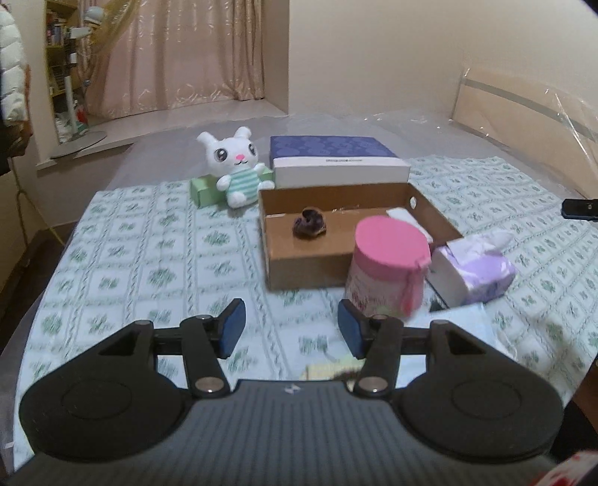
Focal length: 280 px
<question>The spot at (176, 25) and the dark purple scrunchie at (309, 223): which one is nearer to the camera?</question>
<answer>The closer one is the dark purple scrunchie at (309, 223).</answer>
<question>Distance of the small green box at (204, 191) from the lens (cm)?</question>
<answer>Around 58.7 centimetres.</answer>
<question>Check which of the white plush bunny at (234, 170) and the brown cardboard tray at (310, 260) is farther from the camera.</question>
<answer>That's the white plush bunny.</answer>
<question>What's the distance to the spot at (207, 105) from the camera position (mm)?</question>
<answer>The spot at (207, 105) sits about 1762 millimetres away.</answer>
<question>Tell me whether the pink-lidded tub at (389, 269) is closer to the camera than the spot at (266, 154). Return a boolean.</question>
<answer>true</answer>
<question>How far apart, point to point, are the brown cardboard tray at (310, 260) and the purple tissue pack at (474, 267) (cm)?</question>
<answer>About 25.0 centimetres, straight-line.</answer>
